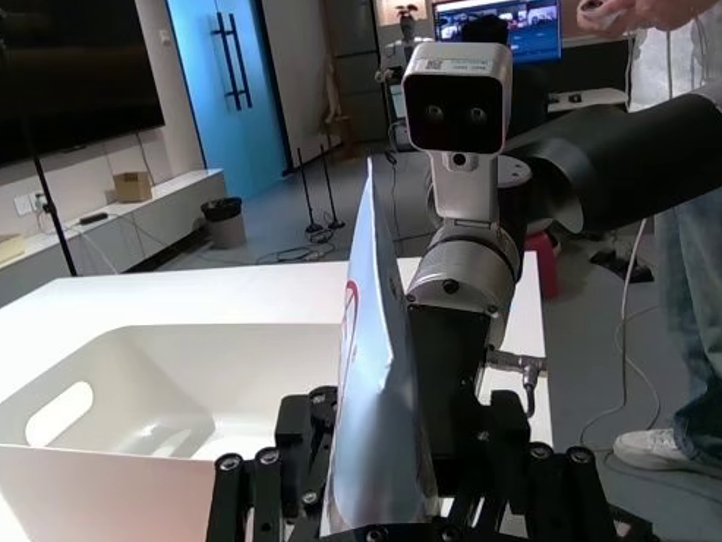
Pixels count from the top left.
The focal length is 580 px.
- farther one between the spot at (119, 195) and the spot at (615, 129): The spot at (119, 195)
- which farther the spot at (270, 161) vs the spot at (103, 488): The spot at (270, 161)
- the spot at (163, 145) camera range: 13.2 feet
